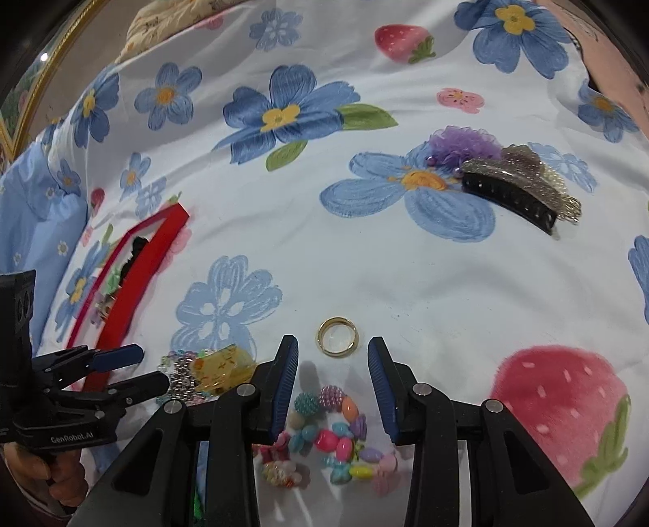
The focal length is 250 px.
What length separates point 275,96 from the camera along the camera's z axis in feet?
1.26

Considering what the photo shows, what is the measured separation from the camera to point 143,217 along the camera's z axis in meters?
0.41

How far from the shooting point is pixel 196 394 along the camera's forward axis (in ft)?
0.47

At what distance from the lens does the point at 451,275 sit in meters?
0.14

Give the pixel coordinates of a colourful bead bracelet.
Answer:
(339, 440)

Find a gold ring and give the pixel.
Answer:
(338,337)

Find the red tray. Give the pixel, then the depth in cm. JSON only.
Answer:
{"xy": [134, 284], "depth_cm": 22.5}

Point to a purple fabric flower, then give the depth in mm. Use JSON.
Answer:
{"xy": [463, 142], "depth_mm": 181}

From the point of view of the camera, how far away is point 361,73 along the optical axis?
34.6 cm

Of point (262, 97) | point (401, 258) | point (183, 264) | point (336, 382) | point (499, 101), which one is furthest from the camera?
point (262, 97)

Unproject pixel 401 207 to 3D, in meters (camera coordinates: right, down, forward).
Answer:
(0.053, -0.052, 0.174)

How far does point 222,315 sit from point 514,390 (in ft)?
0.65

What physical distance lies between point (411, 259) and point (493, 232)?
6.2 cm

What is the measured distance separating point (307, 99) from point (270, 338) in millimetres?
422

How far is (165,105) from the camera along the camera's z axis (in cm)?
36.3

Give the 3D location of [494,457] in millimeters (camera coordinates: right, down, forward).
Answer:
(45, 50, 44)

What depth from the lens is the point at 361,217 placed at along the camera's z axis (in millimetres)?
183

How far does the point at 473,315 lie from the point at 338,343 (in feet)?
0.26

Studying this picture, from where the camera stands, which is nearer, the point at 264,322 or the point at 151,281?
the point at 264,322

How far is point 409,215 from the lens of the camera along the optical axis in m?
0.17

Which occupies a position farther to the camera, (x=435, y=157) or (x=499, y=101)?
(x=499, y=101)
